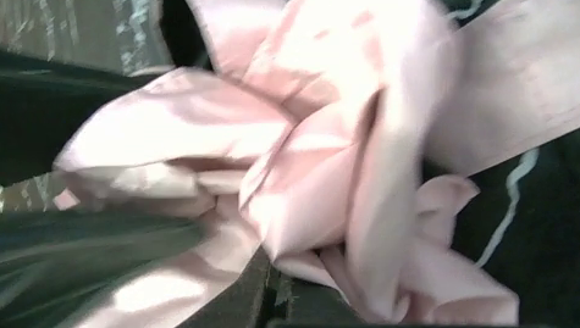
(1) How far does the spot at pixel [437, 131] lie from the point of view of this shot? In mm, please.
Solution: 124 mm.
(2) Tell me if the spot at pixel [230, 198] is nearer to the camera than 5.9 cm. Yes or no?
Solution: no
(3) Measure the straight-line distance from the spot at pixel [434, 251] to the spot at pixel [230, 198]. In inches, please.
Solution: Around 1.9 in.
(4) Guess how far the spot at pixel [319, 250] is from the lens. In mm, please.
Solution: Around 116 mm.
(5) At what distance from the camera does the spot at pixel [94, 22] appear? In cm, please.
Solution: The spot at pixel [94, 22] sits about 22.4 cm away.
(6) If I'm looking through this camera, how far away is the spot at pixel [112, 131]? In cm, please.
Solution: Around 12.1 cm.
